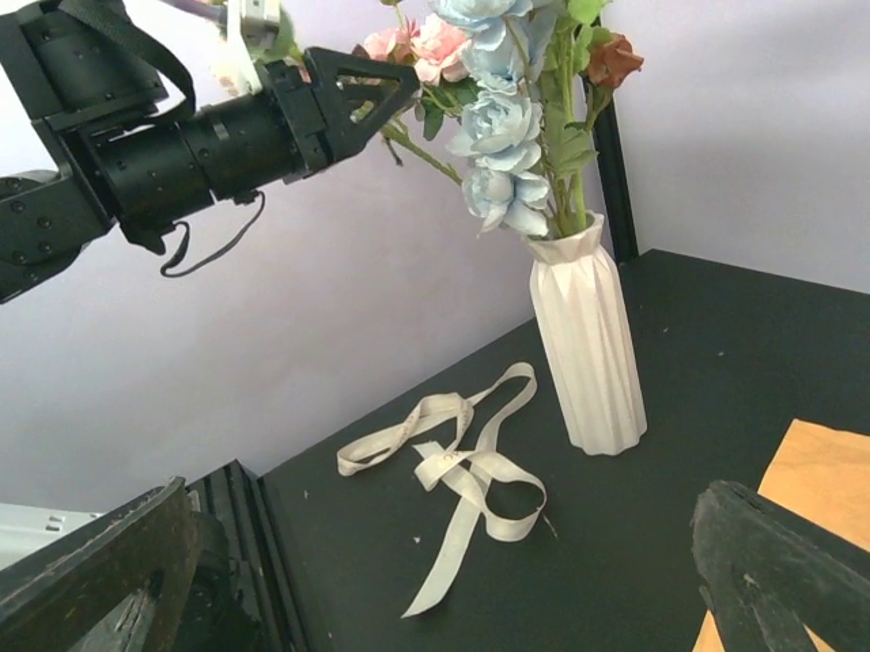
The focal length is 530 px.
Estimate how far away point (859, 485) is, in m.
0.42
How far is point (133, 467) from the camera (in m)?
0.70
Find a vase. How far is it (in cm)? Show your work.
Position in the image: (575, 285)
Opposite edges: (544, 346), (628, 328)
Size in pixels = √((628 - 544)² + (346 - 328)²) = 86 px
Physical size ≈ 7.8 cm
Distance = focal length · physical size / size in pixels = 530 · 7.8 / 86 = 48.1 cm
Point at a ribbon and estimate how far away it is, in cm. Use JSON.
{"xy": [363, 454], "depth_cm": 66.5}
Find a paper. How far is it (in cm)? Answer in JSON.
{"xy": [817, 474], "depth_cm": 43.7}
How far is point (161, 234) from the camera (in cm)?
33.4
